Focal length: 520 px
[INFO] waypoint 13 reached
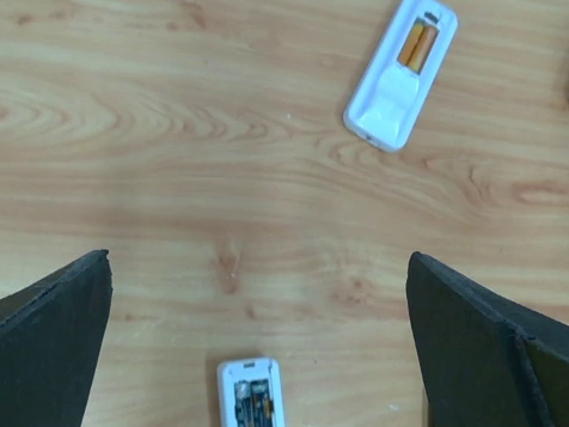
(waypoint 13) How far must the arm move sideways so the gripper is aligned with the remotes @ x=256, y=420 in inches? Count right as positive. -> -0.1
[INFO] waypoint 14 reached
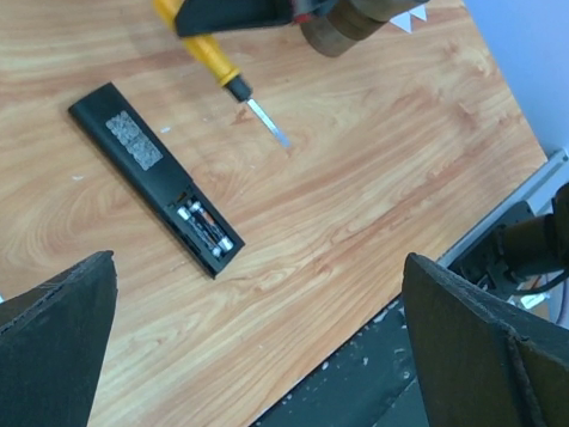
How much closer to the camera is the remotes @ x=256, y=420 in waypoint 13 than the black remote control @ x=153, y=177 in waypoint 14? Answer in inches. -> 1.9
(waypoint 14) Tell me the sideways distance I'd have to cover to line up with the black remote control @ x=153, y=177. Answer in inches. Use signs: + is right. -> -2.9
